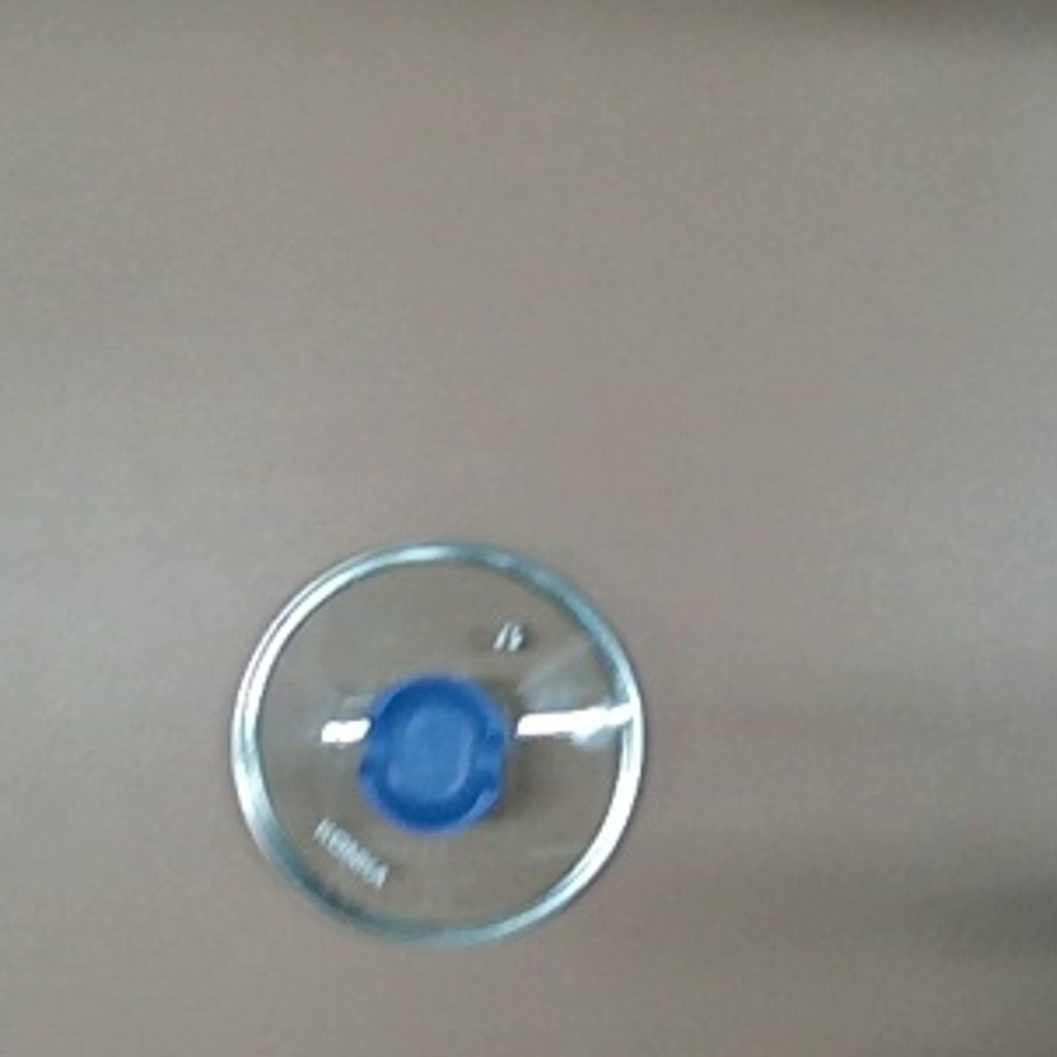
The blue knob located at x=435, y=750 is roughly 5.3 cm across.
